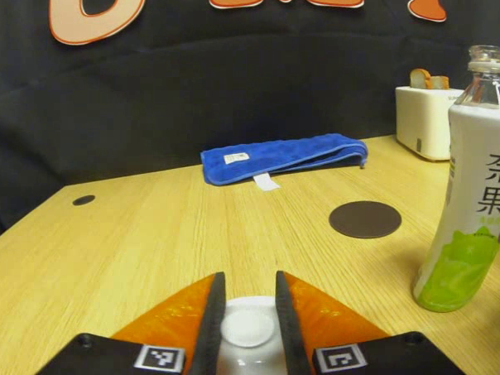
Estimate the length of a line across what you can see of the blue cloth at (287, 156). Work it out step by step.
Real size ≈ 36.2 cm
Edges: (203, 168), (365, 146)
Apparent size = √((365 - 203)² + (168 - 146)²) = 163 px
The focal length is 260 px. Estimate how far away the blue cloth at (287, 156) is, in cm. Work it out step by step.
Distance from the camera = focal length × real size / apparent size = 260 × 36.2 / 163 = 57.7 cm
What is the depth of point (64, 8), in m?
0.411
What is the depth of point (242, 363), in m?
0.085
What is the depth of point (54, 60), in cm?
46.6
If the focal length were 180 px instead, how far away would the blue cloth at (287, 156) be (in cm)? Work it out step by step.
Distance from the camera = focal length × real size / apparent size = 180 × 36.2 / 163 = 40.0 cm
